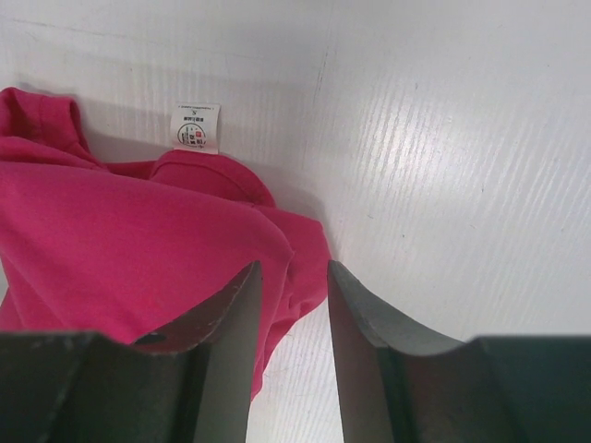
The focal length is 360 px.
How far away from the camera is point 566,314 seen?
22.8 cm

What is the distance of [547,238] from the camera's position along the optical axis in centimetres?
20.9

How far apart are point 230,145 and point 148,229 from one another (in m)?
0.069

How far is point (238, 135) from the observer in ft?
0.657

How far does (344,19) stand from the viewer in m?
0.174

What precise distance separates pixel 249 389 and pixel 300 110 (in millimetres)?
139

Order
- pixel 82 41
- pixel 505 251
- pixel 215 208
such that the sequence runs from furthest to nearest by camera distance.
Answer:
pixel 505 251 → pixel 82 41 → pixel 215 208

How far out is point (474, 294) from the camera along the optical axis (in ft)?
0.747

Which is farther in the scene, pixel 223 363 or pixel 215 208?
pixel 215 208

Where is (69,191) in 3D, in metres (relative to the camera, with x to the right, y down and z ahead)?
(-0.102, -0.016, 0.161)

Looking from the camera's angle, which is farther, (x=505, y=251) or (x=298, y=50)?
(x=505, y=251)

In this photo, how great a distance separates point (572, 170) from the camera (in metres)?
0.193

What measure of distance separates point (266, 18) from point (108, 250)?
0.447 feet

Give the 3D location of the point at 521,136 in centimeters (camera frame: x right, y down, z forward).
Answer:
(11.8, -4.8, 18.8)

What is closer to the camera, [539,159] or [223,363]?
[223,363]

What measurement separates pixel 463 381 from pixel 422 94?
0.176 meters

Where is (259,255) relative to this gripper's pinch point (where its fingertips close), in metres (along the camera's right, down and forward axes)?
(-0.015, -0.005, 0.011)

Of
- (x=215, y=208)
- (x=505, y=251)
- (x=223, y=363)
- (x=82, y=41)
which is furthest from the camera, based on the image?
(x=505, y=251)

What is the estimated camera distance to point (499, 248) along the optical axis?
21.4 centimetres

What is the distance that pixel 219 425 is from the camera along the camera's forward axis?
7.4cm

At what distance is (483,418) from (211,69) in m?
0.195

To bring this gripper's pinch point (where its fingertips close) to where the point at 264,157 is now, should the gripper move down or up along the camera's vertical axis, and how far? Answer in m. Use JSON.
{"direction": "up", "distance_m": 0.057}

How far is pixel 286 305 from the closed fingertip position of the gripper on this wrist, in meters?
0.065

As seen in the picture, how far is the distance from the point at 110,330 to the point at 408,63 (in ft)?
0.697

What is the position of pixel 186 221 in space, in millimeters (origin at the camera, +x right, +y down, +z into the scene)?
(-49, -2, 160)

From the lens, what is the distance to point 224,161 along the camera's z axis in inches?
7.87

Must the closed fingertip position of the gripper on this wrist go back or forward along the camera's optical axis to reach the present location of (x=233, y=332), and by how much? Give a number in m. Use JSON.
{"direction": "back", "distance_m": 0.064}
